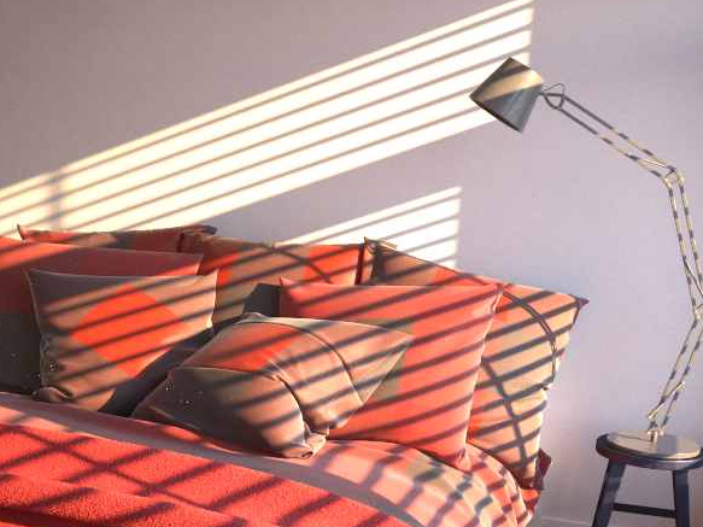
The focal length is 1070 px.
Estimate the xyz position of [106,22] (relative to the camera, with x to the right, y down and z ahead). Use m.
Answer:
(-0.91, -0.89, 4.08)

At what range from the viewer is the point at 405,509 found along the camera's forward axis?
101 inches

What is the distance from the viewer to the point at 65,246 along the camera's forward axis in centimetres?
365

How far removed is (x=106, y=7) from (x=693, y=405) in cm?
256

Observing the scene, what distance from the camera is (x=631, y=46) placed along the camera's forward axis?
11.7ft

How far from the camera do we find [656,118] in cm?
356

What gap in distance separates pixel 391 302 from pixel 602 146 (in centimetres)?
95

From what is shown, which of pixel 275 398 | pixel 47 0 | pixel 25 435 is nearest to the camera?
pixel 25 435

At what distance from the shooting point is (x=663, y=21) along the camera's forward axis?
11.6ft

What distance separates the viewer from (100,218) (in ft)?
13.6

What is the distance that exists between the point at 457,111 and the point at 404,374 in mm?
1097

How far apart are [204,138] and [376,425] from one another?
4.87 feet

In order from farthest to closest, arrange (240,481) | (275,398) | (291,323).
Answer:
1. (291,323)
2. (275,398)
3. (240,481)

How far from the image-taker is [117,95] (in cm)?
409

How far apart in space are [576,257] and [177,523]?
82.9 inches

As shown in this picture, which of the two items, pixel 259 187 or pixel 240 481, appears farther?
pixel 259 187

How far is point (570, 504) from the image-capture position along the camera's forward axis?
12.2 feet

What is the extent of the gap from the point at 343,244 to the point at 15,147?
1.43 m

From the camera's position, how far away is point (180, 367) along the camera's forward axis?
3073 millimetres

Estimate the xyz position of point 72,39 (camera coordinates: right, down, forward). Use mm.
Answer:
(-1042, -833, 4121)

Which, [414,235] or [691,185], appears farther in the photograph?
[414,235]

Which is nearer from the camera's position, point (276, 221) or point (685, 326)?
point (685, 326)

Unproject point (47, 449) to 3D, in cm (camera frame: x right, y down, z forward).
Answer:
(-68, 41, 237)
